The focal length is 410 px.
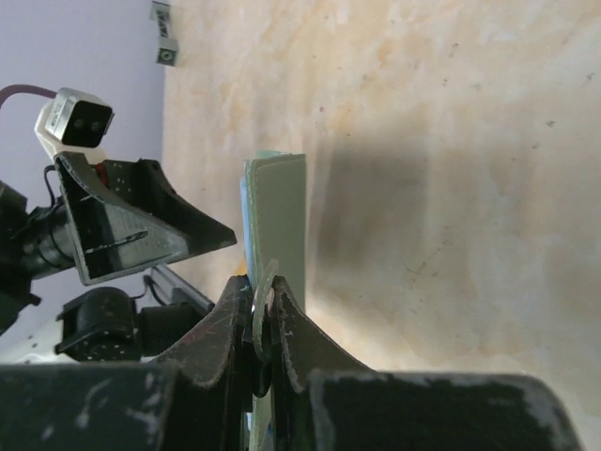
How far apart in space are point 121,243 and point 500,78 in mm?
254

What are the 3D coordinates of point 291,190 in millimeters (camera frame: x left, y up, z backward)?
(4, 13, -151)

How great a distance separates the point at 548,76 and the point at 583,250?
2.50 inches

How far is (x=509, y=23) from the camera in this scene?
166mm

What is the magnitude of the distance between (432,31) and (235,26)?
0.29 meters

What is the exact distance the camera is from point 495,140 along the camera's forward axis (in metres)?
0.17

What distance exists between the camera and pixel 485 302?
0.567 feet

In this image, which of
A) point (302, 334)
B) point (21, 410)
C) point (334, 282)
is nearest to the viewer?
point (21, 410)

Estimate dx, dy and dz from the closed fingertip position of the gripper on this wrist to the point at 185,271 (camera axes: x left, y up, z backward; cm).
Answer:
(15.5, -4.5, -43.7)

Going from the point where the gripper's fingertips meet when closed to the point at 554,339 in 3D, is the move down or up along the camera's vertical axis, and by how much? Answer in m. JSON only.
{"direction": "down", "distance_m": 0.019}

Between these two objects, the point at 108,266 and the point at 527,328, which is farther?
the point at 108,266

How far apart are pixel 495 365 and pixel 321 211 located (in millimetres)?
145

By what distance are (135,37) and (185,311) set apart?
0.54 m

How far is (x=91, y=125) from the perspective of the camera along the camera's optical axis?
334mm

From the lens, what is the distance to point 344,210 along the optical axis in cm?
25.8

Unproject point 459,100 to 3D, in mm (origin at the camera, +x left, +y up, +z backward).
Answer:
(-70, 56, -186)

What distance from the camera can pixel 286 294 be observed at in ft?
0.39

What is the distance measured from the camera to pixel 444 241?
192 mm

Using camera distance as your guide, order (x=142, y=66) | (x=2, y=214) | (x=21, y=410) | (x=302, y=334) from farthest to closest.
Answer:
(x=142, y=66)
(x=2, y=214)
(x=302, y=334)
(x=21, y=410)

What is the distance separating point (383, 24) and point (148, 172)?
0.795ft

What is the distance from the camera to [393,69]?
221mm

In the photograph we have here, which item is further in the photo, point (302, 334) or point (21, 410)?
point (302, 334)

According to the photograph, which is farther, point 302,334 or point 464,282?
point 464,282

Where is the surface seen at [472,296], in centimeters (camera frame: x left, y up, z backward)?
(-7.3, -3.0, -17.9)

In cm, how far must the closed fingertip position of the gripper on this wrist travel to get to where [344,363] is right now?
7.6

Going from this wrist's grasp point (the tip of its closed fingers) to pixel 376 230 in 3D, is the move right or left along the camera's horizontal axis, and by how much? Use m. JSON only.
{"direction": "right", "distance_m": 0.056}

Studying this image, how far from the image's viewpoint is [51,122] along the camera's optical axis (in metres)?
0.32
